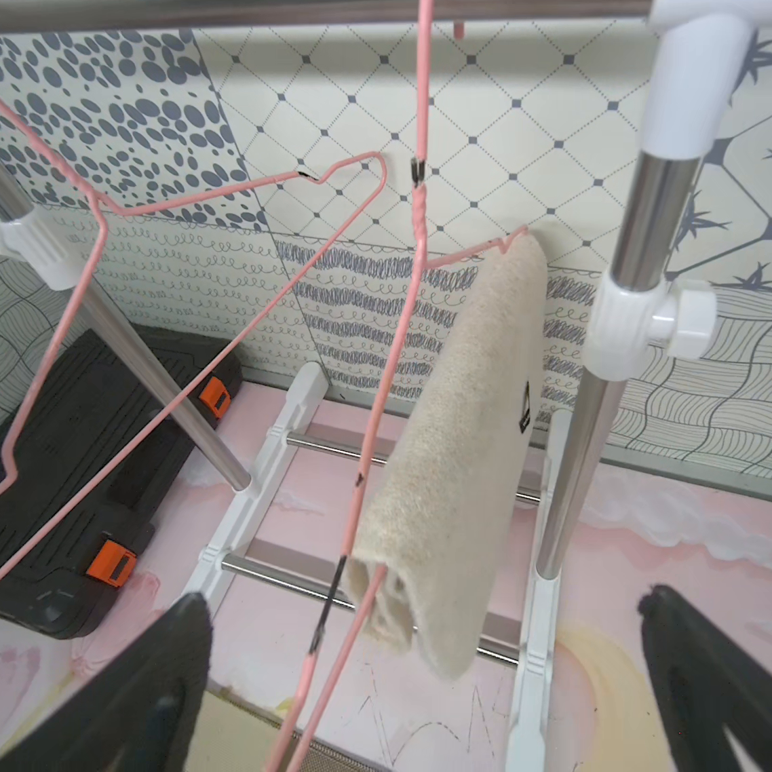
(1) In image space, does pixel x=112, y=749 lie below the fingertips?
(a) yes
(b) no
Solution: (a)
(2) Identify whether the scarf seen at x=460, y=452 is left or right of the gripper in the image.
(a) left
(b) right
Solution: (b)
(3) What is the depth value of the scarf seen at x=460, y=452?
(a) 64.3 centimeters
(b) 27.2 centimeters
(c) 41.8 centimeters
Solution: (b)
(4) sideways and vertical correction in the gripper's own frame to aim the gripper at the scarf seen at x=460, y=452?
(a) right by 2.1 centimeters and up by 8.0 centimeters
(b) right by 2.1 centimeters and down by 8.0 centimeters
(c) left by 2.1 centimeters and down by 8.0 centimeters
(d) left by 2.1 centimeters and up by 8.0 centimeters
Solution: (b)
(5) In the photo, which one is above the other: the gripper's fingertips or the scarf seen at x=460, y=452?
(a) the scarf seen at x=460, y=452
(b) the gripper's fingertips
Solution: (a)
